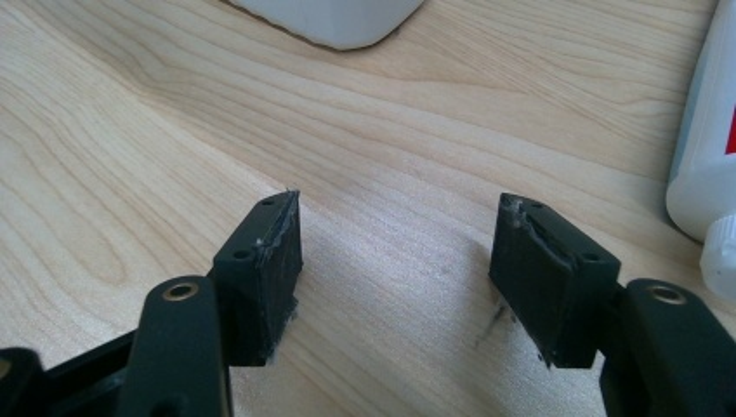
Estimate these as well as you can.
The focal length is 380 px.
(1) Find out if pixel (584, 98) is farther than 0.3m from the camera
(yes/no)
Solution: no
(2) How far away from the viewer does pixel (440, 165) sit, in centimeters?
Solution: approx. 12.5cm
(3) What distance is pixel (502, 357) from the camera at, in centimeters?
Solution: approx. 9.6cm
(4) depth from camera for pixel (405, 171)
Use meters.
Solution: approx. 0.124m
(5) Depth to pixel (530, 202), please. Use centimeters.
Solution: approx. 8.6cm
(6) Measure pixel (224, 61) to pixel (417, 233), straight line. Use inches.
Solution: approx. 4.1in
